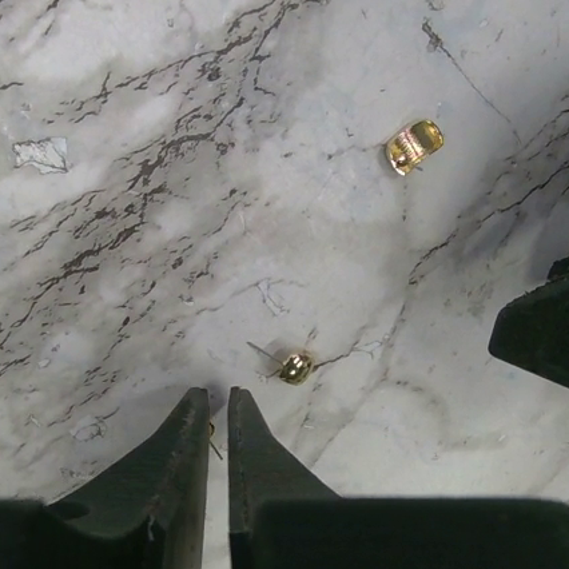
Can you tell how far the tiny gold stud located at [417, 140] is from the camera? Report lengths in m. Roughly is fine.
0.15
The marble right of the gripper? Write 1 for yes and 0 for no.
0
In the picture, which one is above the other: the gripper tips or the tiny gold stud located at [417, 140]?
the tiny gold stud located at [417, 140]
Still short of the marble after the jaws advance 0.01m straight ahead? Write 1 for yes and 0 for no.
1
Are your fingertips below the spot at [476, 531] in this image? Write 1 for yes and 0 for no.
0
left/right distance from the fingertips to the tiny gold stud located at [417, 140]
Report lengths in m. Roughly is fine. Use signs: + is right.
+0.05
